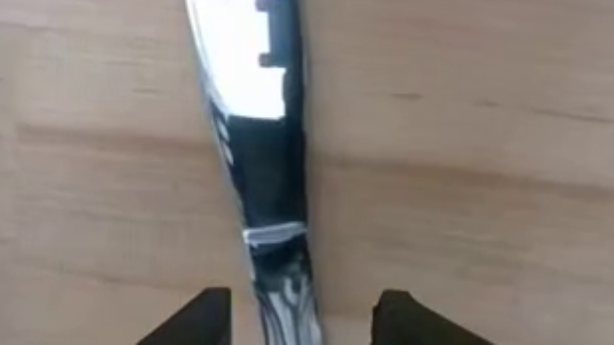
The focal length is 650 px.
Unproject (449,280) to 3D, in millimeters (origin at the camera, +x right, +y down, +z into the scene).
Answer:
(24, 19, 114)

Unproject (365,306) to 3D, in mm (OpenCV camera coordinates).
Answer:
(10, 24, 116)

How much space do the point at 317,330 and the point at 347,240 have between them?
0.018m

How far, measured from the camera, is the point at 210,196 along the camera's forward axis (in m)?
0.113

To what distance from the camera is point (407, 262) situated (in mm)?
114

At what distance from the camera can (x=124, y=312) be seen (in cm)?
11.8

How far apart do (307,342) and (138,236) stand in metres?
0.036

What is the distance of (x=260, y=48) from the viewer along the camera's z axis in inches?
4.12

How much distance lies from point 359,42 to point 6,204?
0.229 ft

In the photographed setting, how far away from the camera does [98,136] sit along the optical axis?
0.111 m

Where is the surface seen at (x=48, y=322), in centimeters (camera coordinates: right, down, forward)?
(-5.1, 2.9, 12.0)

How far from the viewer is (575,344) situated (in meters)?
0.116

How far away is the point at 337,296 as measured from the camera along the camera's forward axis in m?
0.116

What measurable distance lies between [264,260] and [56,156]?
42 millimetres

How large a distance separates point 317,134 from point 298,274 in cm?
2.5

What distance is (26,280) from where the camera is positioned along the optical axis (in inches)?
4.65

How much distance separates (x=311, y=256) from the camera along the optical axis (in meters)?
0.114
